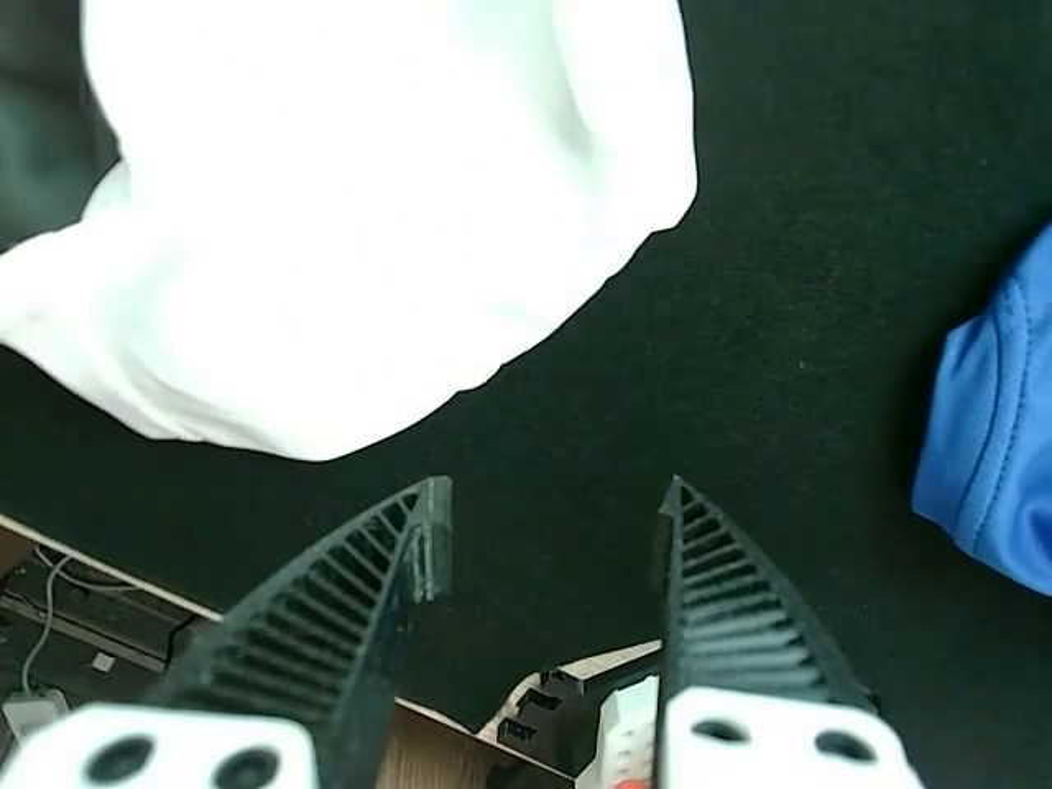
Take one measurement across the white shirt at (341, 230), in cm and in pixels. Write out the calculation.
True size ≈ 15.7 cm
Opposite edges: (61, 230), (658, 230)
Apparent size = 658 - 61 = 597 px
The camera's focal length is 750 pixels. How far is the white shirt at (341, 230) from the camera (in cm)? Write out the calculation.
Depth = focal length × true size / apparent size = 750 × 15.7 / 597 = 19.7 cm
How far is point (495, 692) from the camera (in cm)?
30.2
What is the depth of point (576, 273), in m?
0.210
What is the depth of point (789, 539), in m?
0.262
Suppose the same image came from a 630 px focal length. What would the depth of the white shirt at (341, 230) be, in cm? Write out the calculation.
Depth = focal length × true size / apparent size = 630 × 15.7 / 597 = 16.6 cm
